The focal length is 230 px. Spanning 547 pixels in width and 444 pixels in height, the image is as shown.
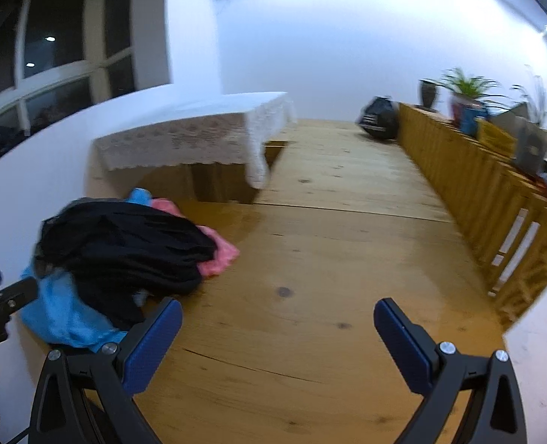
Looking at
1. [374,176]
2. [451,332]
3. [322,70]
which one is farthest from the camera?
[322,70]

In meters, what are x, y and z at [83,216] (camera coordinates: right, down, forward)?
(-0.447, -0.020, 0.408)

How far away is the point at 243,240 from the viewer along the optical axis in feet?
1.924

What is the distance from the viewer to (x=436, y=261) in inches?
18.43

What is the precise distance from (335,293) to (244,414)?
288mm

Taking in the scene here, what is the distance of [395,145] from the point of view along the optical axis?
3.847ft

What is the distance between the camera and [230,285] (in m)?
0.472

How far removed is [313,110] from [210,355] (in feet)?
5.647

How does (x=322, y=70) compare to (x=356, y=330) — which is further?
(x=322, y=70)

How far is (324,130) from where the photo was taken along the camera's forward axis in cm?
144.1

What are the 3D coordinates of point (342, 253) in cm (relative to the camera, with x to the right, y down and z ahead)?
(16.3, 7.3, 52.7)

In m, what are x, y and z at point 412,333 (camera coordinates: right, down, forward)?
(0.056, 0.044, 0.073)

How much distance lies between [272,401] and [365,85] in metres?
1.793

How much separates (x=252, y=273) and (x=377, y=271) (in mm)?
279

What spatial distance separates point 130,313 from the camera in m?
0.367

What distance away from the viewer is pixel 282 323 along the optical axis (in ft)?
1.289

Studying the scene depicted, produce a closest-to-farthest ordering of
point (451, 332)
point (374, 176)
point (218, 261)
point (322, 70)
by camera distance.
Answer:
point (451, 332), point (218, 261), point (374, 176), point (322, 70)

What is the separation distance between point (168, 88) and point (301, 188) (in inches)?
38.76

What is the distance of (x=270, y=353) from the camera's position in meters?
0.345

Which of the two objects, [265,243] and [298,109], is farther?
[298,109]

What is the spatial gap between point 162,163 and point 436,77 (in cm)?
180.2

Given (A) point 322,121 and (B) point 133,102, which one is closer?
(B) point 133,102

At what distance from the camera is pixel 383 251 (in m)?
0.516
